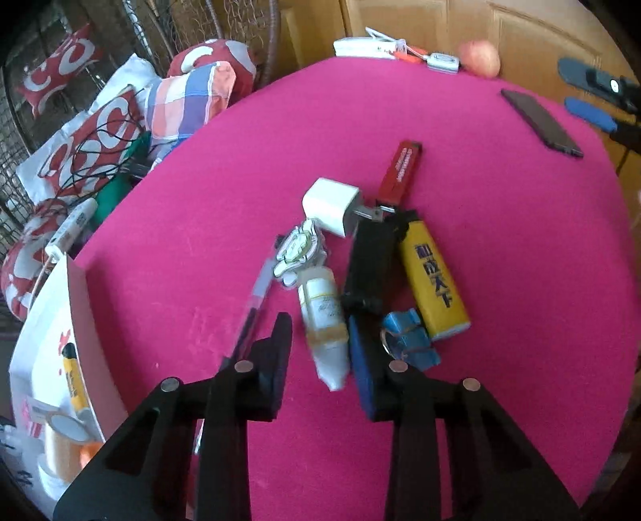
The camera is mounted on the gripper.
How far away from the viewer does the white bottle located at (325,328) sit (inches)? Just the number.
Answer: 4.1
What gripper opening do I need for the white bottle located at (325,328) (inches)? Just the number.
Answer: 0.7
